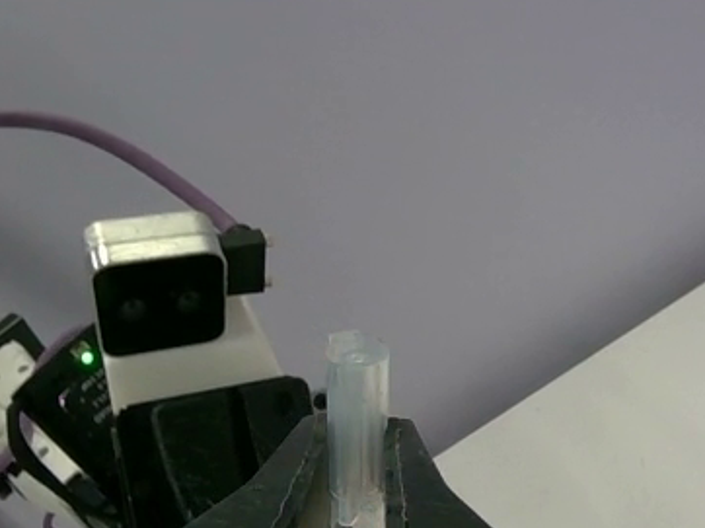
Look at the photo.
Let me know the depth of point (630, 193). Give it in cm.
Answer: about 80 cm
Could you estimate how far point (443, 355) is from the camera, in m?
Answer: about 0.80 m
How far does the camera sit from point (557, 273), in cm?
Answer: about 80 cm
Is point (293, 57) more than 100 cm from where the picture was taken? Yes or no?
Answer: no
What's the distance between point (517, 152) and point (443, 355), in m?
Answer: about 0.22 m
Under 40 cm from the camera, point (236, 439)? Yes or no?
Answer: yes
